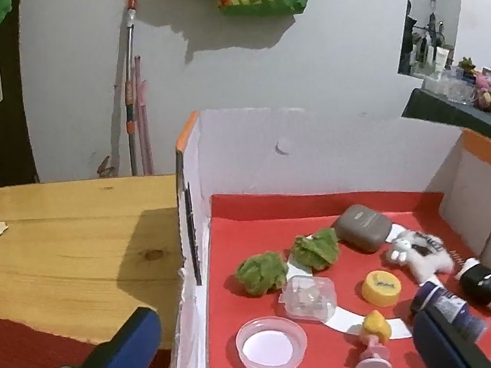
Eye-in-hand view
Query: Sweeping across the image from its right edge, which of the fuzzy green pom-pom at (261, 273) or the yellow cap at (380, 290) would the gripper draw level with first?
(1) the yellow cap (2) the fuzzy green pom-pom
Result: (1) the yellow cap
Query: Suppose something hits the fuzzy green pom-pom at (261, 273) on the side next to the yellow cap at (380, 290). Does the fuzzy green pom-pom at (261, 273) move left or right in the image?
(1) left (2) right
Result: (1) left
